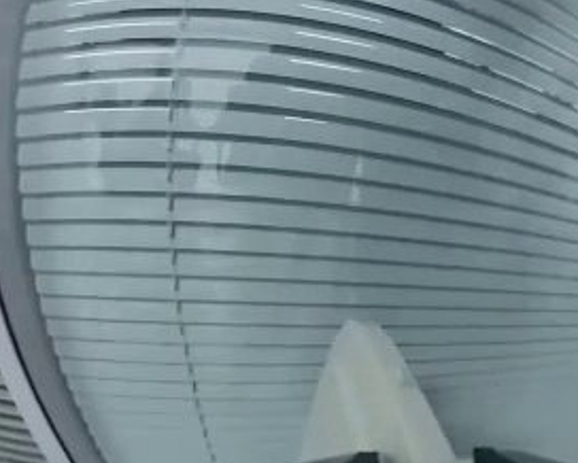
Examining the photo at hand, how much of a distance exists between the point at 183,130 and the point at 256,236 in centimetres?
9.4

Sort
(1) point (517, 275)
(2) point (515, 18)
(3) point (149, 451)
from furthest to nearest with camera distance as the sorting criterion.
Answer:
(3) point (149, 451)
(1) point (517, 275)
(2) point (515, 18)

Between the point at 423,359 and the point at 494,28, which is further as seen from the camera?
the point at 423,359

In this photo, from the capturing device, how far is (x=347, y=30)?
22.2 cm

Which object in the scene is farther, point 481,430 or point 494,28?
point 481,430

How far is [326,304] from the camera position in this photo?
0.277 m

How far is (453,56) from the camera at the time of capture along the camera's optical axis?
0.712 feet

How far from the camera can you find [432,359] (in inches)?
11.31

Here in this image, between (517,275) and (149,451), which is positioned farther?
(149,451)

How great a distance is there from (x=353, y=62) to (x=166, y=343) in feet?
0.901

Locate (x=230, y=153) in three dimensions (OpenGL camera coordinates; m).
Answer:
(-0.043, 0.056, -0.252)

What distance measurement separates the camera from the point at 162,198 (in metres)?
0.263

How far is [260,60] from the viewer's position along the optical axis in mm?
234

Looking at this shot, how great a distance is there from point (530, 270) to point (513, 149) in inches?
4.98

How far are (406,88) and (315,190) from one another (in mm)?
103

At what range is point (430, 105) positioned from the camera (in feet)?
0.752

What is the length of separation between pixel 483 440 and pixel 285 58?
1.609 feet

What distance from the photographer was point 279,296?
277mm

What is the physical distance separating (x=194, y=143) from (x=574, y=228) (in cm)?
35.5

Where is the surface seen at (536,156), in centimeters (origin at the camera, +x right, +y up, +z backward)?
(20.8, 7.9, -22.8)

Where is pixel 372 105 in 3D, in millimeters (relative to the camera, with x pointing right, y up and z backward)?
(56, 96, -234)

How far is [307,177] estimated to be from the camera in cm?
25.1

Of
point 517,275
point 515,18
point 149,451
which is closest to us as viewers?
point 515,18
